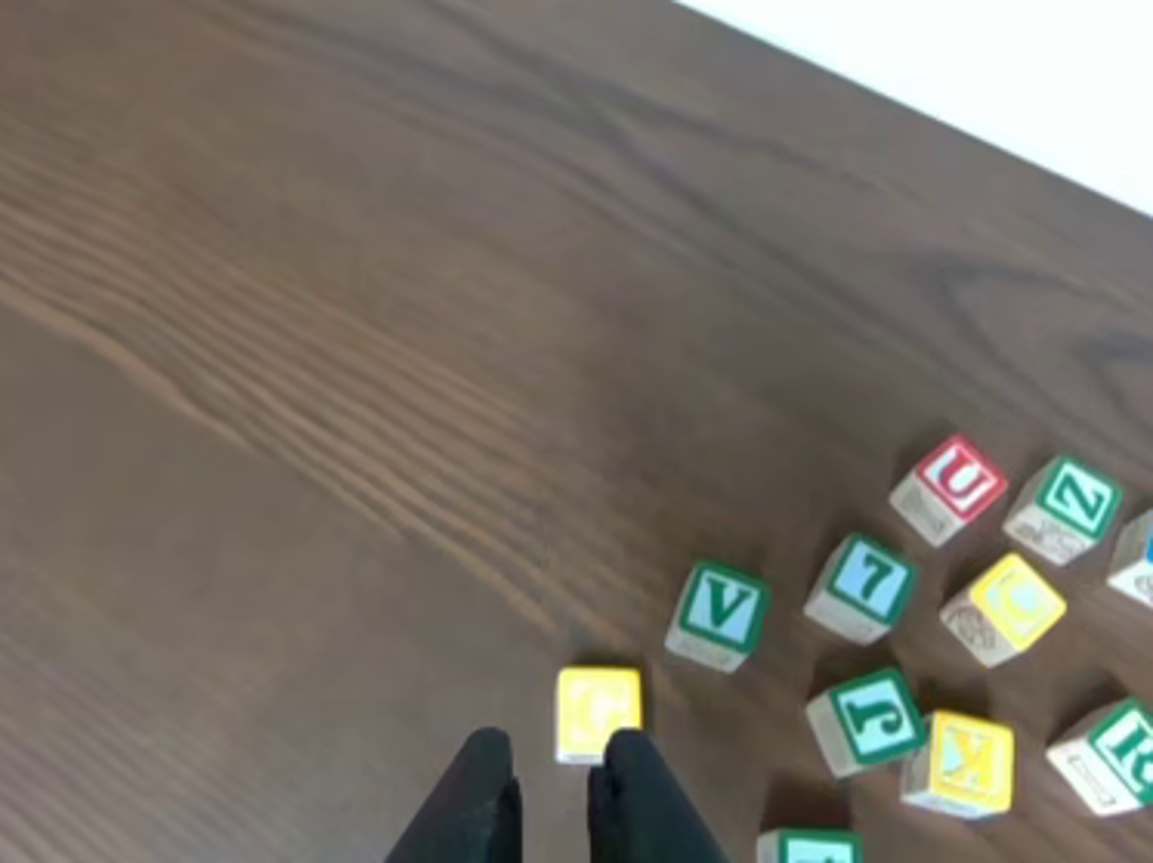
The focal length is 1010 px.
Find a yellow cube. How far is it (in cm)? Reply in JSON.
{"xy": [598, 691], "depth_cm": 37.2}
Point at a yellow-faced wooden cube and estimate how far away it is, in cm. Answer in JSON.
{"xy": [1006, 610], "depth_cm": 39.5}
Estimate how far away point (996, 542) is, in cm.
43.8
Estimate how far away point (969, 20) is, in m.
0.50
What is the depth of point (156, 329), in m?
0.47
